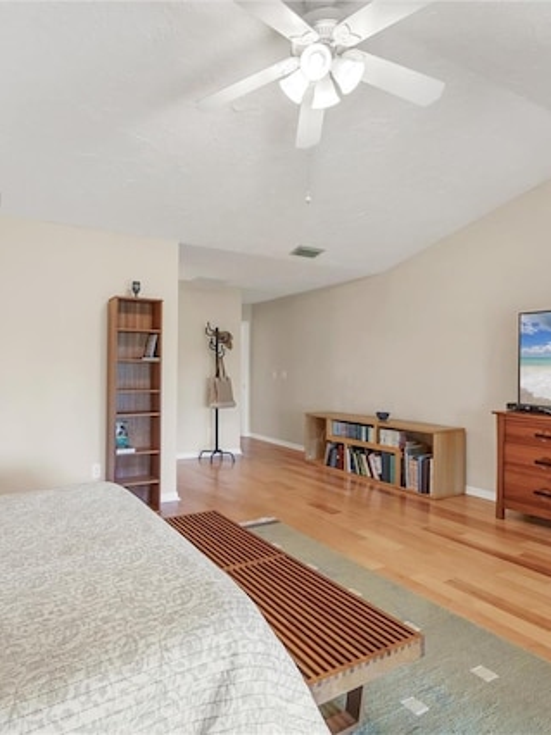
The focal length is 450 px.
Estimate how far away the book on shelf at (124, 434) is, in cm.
372.2
